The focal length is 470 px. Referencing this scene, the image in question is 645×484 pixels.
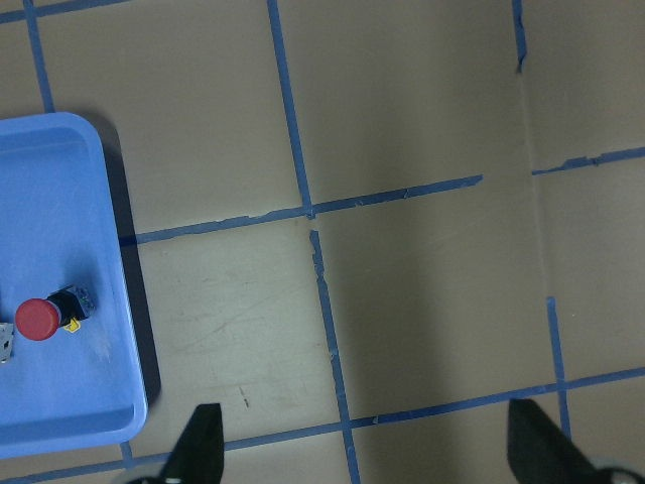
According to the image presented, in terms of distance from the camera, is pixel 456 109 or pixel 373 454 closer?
pixel 456 109

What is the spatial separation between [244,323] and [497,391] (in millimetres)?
286

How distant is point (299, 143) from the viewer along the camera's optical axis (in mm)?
478

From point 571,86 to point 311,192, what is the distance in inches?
11.40

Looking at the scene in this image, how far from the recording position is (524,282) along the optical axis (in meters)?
0.50

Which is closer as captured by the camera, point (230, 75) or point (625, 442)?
point (230, 75)

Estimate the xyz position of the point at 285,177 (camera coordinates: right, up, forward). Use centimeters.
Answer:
(-4.2, 6.5, 48.1)

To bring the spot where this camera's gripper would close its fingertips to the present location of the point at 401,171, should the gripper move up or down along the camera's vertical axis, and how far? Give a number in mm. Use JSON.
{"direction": "up", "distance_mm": 130}

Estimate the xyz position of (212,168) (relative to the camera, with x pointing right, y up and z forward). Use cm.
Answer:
(-11.8, 7.4, 47.8)

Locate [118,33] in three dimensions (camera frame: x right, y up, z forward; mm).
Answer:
(-207, 206, 462)

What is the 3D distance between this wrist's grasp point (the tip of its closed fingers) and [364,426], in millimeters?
379

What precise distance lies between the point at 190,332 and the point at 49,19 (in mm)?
343

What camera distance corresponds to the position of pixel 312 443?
511 mm

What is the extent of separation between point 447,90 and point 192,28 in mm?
264

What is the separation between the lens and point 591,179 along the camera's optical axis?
1.608ft

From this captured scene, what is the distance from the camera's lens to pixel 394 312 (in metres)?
0.50

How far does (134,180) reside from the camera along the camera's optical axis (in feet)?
1.56

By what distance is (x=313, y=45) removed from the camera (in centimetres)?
46.8

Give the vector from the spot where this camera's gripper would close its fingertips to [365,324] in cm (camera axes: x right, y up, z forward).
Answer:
(2.9, -3.0, 33.8)

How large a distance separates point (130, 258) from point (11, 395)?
7.73 inches

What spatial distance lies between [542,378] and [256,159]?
1.277 feet

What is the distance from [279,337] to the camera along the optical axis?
0.50 metres

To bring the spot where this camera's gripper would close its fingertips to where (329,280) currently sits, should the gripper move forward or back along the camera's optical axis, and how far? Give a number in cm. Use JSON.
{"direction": "forward", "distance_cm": 33.3}

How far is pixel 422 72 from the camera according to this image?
474 mm
